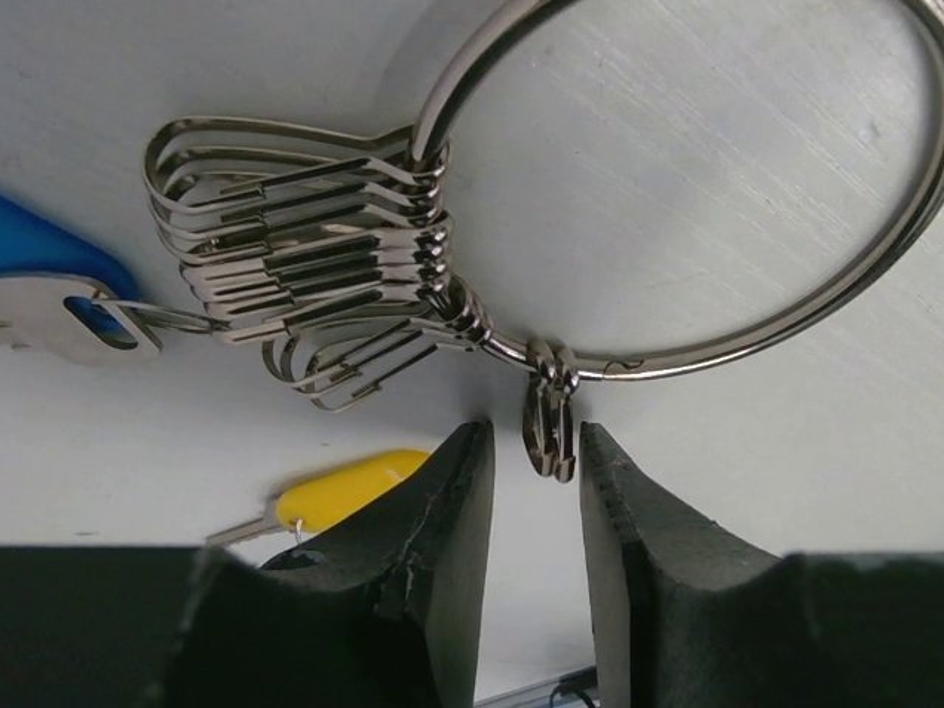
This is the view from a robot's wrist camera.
Prompt: how much left or right till im lined up with the yellow-headed key at (321, 500)
Response: I'd say 2.2 inches to the left.

Prompt: how much left or right till im lined up with the silver key at (23, 318)
Response: I'd say 3.4 inches to the left.

